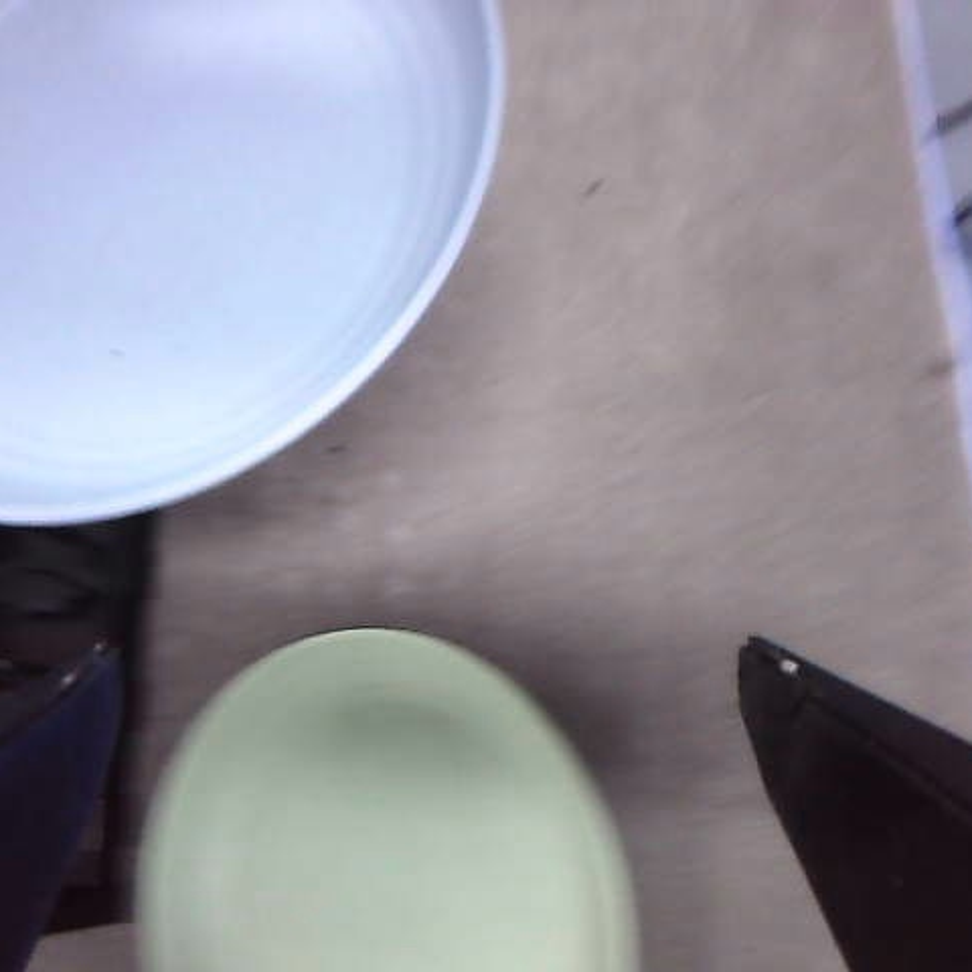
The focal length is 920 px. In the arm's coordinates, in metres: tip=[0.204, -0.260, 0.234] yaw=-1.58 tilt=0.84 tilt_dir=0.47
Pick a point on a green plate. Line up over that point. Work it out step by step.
Green plate: at (387, 813)
Where the gripper would land: (737, 770)
Error right in the picture: about -0.136 m
Error up in the picture: about -0.011 m
Picture right, in the arm's axes = (cos(yaw), sin(yaw)) = (cos(-1.58), sin(-1.58)) = (-0.009, -1.000)
Picture up, in the arm's axes = (-sin(yaw), cos(yaw)) = (1.000, -0.009)
Move = error right * picture right + error up * picture up = -0.136 * (-0.009, -1.000) + (-0.011) * (1.000, -0.009) = (-0.010, 0.136) m
New position = tip + move = (0.204, -0.260) + (-0.010, 0.136) = (0.194, -0.124) m
Distance to move = sqrt((-0.010)^2 + 0.136^2) = 0.136 m
Lined up already (within 0.02 m)? 0.136 >= 0.02, so no
